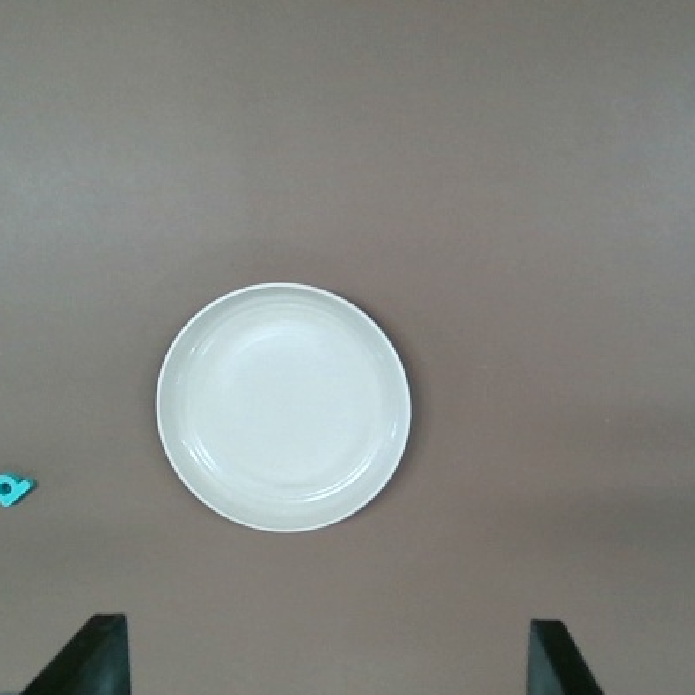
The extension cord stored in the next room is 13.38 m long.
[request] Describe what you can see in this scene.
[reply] A plain, pale round plate sits empty on a smooth brownish surface. A small teal object with a hole in it is partly cut off at the left edge. Two dark gripper fingers show at the bottom corners.
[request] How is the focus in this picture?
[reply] Slightly soft, but clear enough
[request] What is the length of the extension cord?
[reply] The extension cord is 13.38 m long.
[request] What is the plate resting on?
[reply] The plate is resting on a plain brownish surface.
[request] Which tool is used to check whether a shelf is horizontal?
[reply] A spirit level
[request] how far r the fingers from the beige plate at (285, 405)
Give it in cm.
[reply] 39.5 cm.
